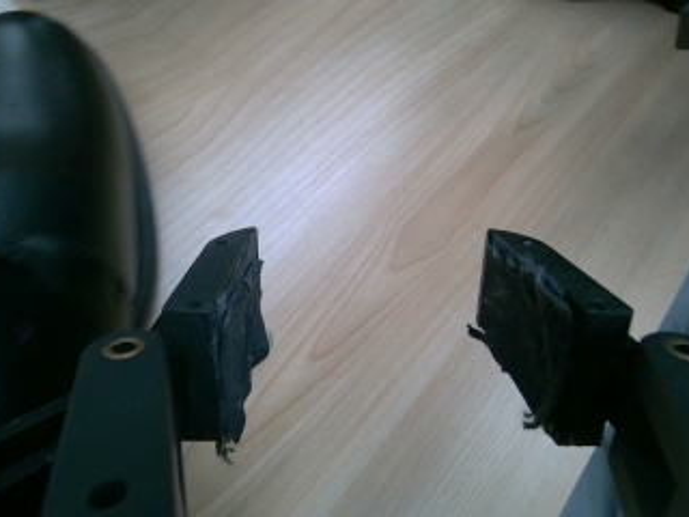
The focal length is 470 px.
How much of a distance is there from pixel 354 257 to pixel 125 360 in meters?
0.166

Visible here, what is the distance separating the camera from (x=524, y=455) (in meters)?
0.214

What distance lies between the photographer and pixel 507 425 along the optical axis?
21.7 centimetres

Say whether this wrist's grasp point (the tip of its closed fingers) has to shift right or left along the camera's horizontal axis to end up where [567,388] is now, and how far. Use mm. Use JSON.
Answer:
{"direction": "right", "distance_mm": 31}

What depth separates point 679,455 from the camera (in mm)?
56

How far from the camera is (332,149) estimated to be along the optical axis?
246 millimetres

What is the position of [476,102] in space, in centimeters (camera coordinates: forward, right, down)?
(28.3, 7.9, -9.4)

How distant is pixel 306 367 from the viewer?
203mm

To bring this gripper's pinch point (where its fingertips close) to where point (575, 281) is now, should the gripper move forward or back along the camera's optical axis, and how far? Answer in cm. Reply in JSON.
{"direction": "back", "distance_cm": 3.4}

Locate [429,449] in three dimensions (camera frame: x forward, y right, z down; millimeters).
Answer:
(204, 37, 83)

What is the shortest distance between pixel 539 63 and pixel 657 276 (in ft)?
0.497

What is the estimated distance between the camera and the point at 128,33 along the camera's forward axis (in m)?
0.240

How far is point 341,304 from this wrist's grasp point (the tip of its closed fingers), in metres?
0.104

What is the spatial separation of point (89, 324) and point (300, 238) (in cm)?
10.7

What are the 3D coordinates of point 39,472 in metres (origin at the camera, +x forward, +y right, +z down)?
(0.060, -0.041, 0.029)

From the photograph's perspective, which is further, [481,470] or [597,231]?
[597,231]

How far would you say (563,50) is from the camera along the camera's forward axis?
1.048 ft

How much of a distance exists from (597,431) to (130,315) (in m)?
0.151

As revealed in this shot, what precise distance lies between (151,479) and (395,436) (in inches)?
6.62

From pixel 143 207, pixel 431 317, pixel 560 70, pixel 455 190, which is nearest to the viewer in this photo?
pixel 143 207

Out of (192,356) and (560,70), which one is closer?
(192,356)

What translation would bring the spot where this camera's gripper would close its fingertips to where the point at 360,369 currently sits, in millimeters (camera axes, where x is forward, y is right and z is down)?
(95, 2, 42)

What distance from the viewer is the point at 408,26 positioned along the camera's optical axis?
29.2 cm

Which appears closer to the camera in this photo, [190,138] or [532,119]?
[190,138]

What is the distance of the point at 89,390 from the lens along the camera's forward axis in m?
0.060

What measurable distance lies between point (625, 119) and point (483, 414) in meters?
0.222

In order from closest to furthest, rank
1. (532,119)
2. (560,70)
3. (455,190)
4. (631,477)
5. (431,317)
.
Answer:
(631,477), (431,317), (455,190), (532,119), (560,70)
